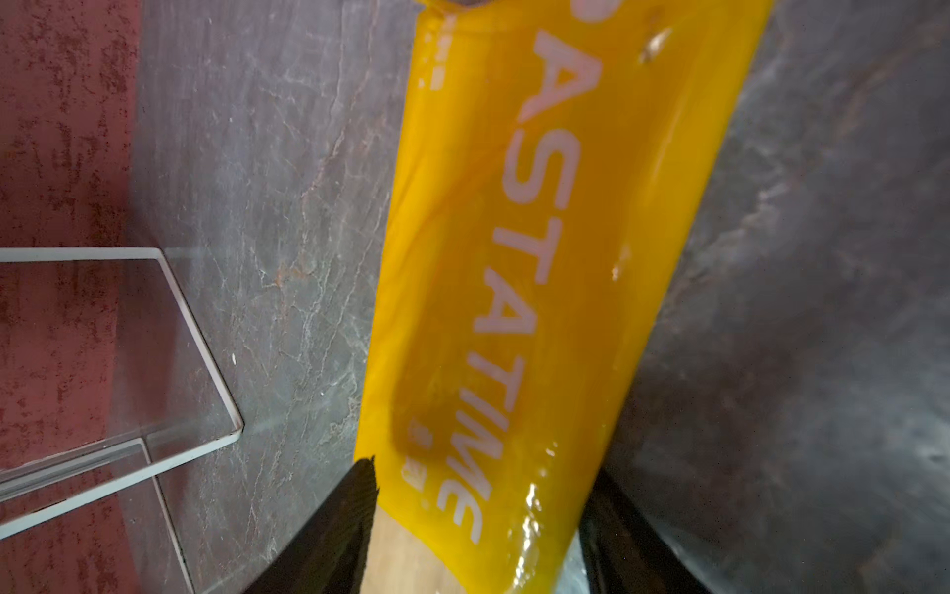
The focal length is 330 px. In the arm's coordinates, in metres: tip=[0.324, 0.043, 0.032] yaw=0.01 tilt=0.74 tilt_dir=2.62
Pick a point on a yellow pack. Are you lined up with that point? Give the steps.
Yellow pack: pixel (569, 102)
Going straight down, the gripper lands at: (465, 479)
Error right in the picture ~ 0.026 m
Error up in the picture ~ 0.089 m
Picture right, in the arm's axes = (cos(yaw), sin(yaw)) = (cos(0.01), sin(0.01)) = (1.000, 0.010)
Picture up, in the arm's axes = (-sin(yaw), cos(yaw)) = (-0.010, 1.000)
Move = error right * picture right + error up * picture up = 0.026 * (1.000, 0.010) + 0.089 * (-0.010, 1.000) = (0.025, 0.089) m
New position = tip + move = (0.324, 0.043) + (0.025, 0.089) = (0.349, 0.132) m
Distance to move = sqrt(0.025**2 + 0.089**2) = 0.092 m
Lined up (within 0.02 m)? 0.092 >= 0.02, so no
